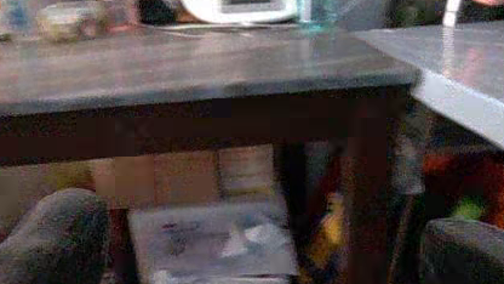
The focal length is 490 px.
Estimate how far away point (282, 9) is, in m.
0.936
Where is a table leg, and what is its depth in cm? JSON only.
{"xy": [367, 164], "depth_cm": 69.5}
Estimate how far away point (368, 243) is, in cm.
76.8
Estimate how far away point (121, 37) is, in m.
0.955
